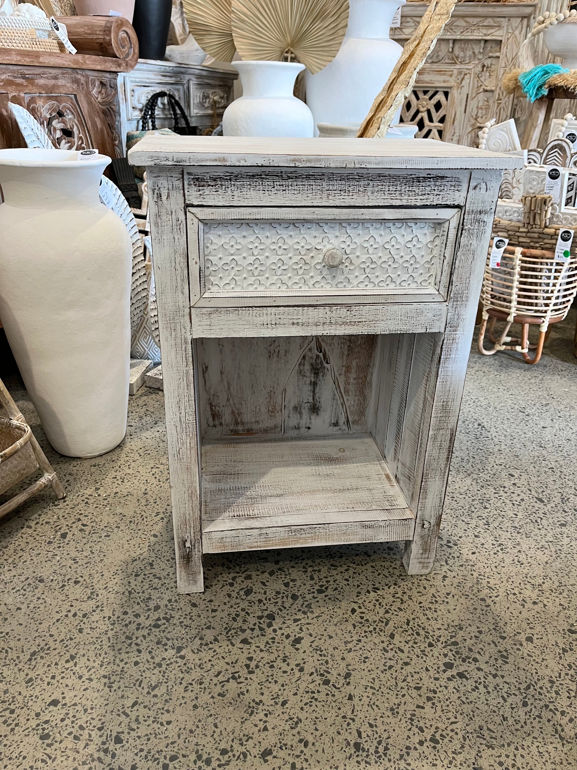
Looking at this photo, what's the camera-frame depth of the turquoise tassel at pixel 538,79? It's roughly 2336 millimeters from the lens.
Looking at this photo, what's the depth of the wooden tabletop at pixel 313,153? It's roughly 1070 millimeters from the lens.
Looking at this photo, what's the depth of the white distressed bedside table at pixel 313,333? It's roughly 1164 millimeters from the lens.
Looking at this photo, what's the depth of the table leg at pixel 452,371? It's roughly 1214 millimeters from the lens.
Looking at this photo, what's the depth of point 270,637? It's roughly 1228 millimeters from the lens.
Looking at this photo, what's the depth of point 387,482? It's roughly 1375 millimeters from the lens.
